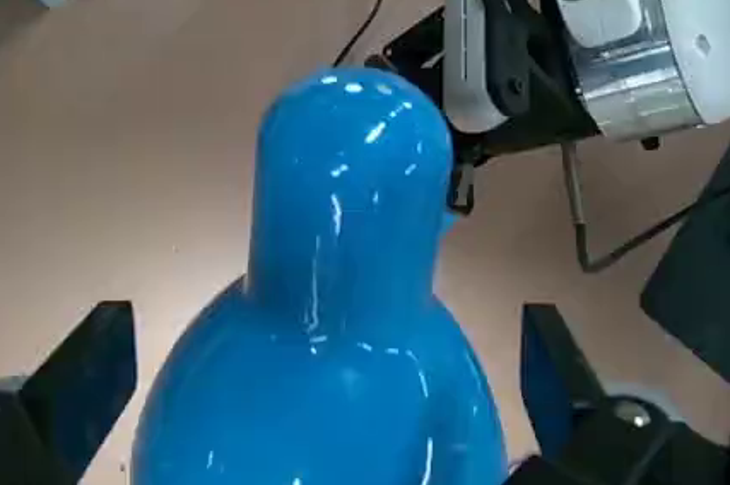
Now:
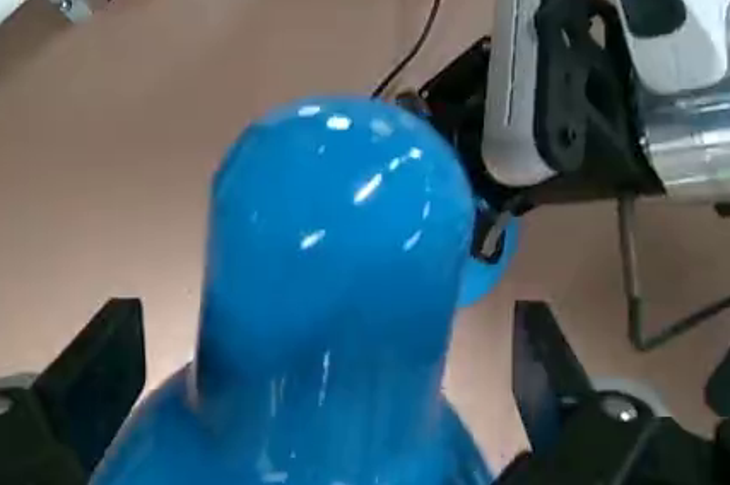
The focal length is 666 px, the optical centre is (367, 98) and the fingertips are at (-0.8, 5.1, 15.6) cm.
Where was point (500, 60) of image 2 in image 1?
[453, 27]
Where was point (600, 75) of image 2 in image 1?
[539, 36]
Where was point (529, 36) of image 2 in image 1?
[476, 5]
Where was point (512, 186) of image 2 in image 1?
[471, 133]
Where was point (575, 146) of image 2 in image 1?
[521, 94]
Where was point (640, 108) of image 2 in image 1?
[573, 61]
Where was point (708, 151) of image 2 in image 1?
[631, 93]
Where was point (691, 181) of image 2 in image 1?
[620, 121]
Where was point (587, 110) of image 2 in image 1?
[530, 65]
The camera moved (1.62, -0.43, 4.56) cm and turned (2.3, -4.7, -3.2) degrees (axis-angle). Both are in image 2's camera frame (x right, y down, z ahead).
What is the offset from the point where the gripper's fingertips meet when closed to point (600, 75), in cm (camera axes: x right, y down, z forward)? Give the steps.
Match in image 1: (539, 36)
Lens distortion: small
With the camera's turn undone = (539, 36) rotated by (-2.3, 4.7, 3.2) degrees = (601, 73)
Disparity in y = 73 - 75 = -2 px, too small to triangulate
Depth ≈ 28.3 cm
Right of the camera = (x - centre x) * depth / focal length = (600 - 367) * 28.3 / 666 = 9.9 cm
Down from the camera = (y - centre y) * depth / focal length = (75 - 98) * 28.3 / 666 = -1.0 cm
From the fingertips = (right, down, depth) - fingertips = (9.9, -1.0, 28.3) - (-0.8, 5.1, 15.6) = (10.7, -6.1, 12.7) cm
Between the fingers? no
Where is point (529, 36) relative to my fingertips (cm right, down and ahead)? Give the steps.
Match in image 1: (476, 5)
Lens distortion: small, but the shift is too small to rely on once the turn is undone
Depth ≈ 27.3 cm
Right of the camera = (x - centre x) * depth / focal length = (529 - 367) * 27.3 / 666 = 6.6 cm
Down from the camera = (y - centre y) * depth / focal length = (36 - 98) * 27.3 / 666 = -2.5 cm
From the fingertips = (right, down, depth) - fingertips = (6.6, -2.5, 27.3) - (-0.8, 5.1, 15.6) = (7.4, -7.6, 11.7) cm
Between the fingers? no
